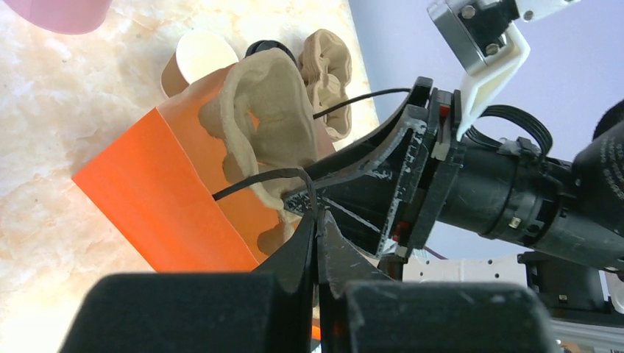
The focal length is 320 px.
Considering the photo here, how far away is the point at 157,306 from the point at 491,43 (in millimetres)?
164

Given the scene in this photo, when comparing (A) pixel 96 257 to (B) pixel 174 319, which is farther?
(A) pixel 96 257

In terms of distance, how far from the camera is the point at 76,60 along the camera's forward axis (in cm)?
38.1

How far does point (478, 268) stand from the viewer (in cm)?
46.9

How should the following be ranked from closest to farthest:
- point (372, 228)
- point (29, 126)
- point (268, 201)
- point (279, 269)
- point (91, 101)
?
point (279, 269) → point (372, 228) → point (268, 201) → point (29, 126) → point (91, 101)

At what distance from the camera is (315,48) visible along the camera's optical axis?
0.59 meters

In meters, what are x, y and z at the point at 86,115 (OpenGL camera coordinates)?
(-0.279, 0.074, -0.380)

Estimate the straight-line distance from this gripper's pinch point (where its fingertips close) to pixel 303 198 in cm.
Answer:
7.8

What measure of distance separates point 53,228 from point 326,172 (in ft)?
1.03

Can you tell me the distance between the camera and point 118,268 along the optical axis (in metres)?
0.38

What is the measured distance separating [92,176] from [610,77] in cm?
83.1

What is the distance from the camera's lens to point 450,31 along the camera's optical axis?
0.481 feet

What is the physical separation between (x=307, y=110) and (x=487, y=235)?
0.16 meters

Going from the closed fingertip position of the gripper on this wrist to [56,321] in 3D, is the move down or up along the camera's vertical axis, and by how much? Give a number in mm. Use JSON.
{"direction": "down", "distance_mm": 135}

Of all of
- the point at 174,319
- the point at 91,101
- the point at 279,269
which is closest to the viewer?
the point at 174,319

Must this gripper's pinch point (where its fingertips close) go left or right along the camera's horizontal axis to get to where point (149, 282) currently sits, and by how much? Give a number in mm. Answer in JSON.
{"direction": "left", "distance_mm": 17}

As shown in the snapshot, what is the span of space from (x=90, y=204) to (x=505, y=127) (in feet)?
2.34

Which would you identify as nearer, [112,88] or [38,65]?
[38,65]

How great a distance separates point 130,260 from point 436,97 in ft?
1.29

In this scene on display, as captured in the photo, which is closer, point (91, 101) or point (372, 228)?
point (372, 228)

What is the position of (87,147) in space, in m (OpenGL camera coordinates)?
(-0.274, 0.035, -0.376)

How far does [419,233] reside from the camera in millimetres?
193

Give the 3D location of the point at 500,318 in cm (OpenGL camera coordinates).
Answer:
(1.8, -1.4, -3.0)

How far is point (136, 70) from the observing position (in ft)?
1.40

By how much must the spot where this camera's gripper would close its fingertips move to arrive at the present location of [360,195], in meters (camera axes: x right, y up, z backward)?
(0.028, 0.007, -0.054)

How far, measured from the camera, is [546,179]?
0.17 metres

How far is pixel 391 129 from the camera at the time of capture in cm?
22.2
